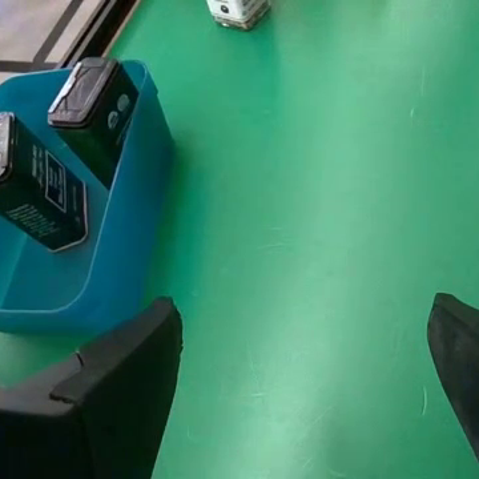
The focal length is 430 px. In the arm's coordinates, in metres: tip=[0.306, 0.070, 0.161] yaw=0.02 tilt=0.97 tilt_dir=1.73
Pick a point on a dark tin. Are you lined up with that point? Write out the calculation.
Dark tin: pixel (19, 180)
Spot straight below the gripper: (342, 435)
Gap right in the picture ~ -0.174 m
Gap up in the picture ~ 0.135 m
Picture right, in the arm's axes = (cos(yaw), sin(yaw)) = (cos(0.02), sin(0.02)) = (1.000, 0.020)
Picture up, in the arm's axes = (-sin(yaw), cos(yaw)) = (-0.020, 1.000)
Move = gap right * picture right + gap up * picture up = -0.174 * (1.000, 0.020) + 0.135 * (-0.020, 1.000) = (-0.177, 0.132) m
Goal = tip + move = (0.306, 0.070) + (-0.177, 0.132) = (0.129, 0.202) m
Distance to move = sqrt((-0.177)**2 + 0.132**2) = 0.221 m
Lined up (within 0.02 m)? 0.221 >= 0.02, so no
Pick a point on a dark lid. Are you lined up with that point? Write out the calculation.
Dark lid: pixel (72, 107)
Spot straight below the gripper: (342, 435)
Gap right in the picture ~ -0.140 m
Gap up in the picture ~ 0.174 m
Picture right, in the arm's axes = (cos(yaw), sin(yaw)) = (cos(0.02), sin(0.02)) = (1.000, 0.020)
Picture up, in the arm's axes = (-sin(yaw), cos(yaw)) = (-0.020, 1.000)
Move = gap right * picture right + gap up * picture up = -0.140 * (1.000, 0.020) + 0.174 * (-0.020, 1.000) = (-0.143, 0.171) m
Goal = tip + move = (0.306, 0.070) + (-0.143, 0.171) = (0.163, 0.241) m
Distance to move = sqrt((-0.143)**2 + 0.171**2) = 0.223 m
Lined up (within 0.02 m)? 0.223 >= 0.02, so no
